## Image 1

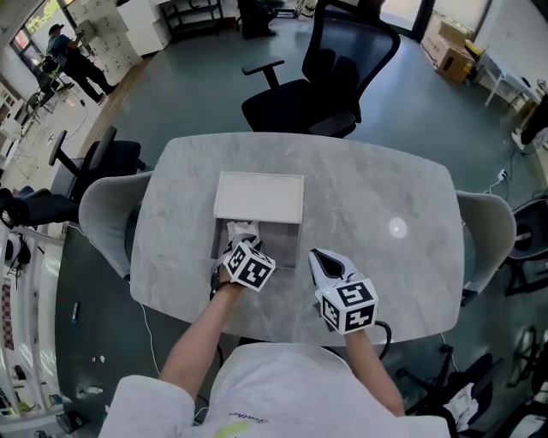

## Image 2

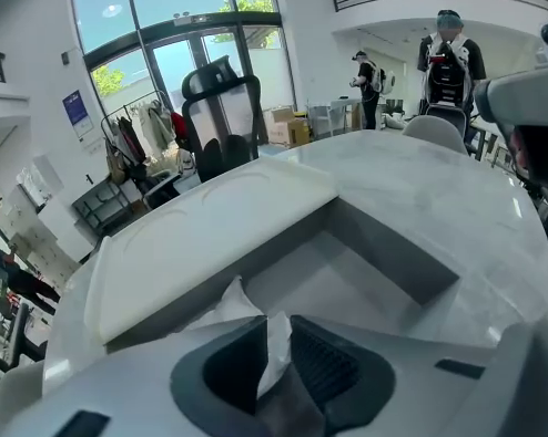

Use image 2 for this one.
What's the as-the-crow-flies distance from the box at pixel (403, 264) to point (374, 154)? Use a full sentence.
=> A straight line from the box at pixel (403, 264) to point (374, 154) would be 378 mm long.
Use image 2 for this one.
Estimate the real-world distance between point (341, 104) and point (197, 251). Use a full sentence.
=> The straight-line distance between point (341, 104) and point (197, 251) is 3793 mm.
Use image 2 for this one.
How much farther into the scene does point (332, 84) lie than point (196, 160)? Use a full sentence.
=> With point (196, 160) set to zero depth, point (332, 84) sits at 2242 mm.
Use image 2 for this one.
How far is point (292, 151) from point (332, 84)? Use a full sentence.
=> distance from point (292, 151) to point (332, 84) is roughly 4152 mm
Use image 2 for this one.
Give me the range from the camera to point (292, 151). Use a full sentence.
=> The range from the camera to point (292, 151) is 492 mm.
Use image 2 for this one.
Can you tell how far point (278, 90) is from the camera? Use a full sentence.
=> Point (278, 90) lies at roughly 3063 mm from the camera.
